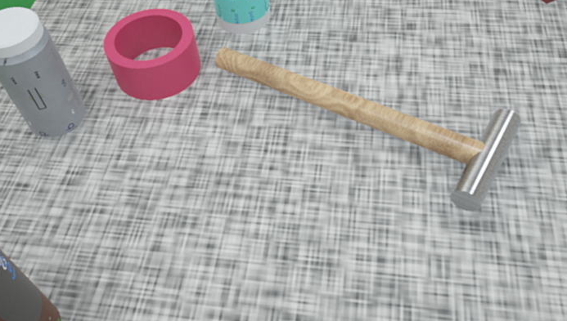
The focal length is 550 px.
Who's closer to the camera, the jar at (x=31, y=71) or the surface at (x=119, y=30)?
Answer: Looking at the jar at (x=31, y=71) and the surface at (x=119, y=30), what sits nearer the lens is the jar at (x=31, y=71).
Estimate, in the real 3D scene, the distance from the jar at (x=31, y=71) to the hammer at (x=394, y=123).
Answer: Going straight from the jar at (x=31, y=71) to the hammer at (x=394, y=123) covers 349 mm.
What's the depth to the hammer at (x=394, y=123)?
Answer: The distance between the lens and the hammer at (x=394, y=123) is 543 mm.
